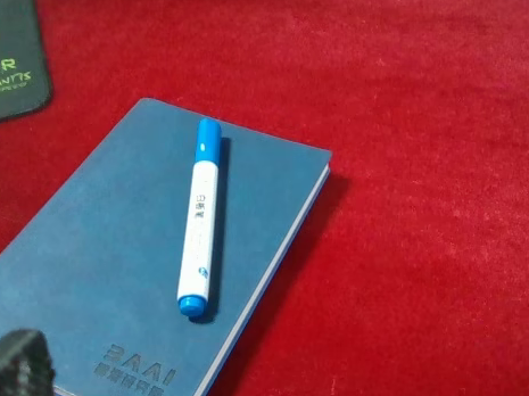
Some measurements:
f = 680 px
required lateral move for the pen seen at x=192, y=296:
Left
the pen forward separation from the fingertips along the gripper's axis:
8.9 inches
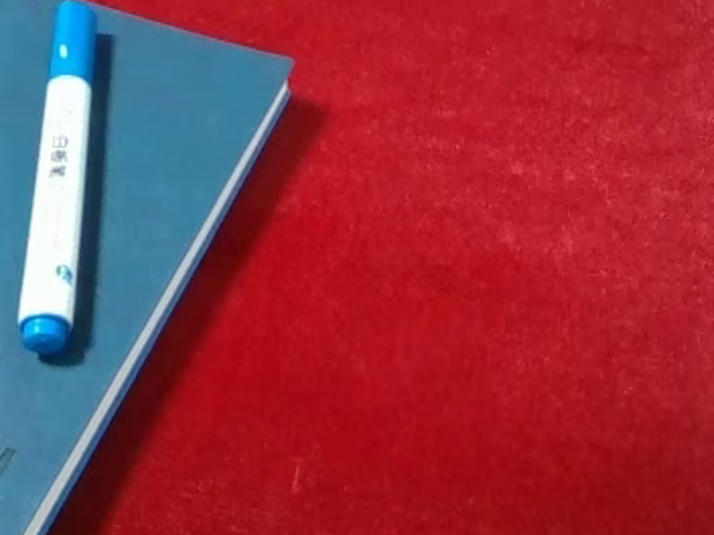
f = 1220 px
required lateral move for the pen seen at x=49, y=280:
Left
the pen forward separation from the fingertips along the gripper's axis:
9.4 inches
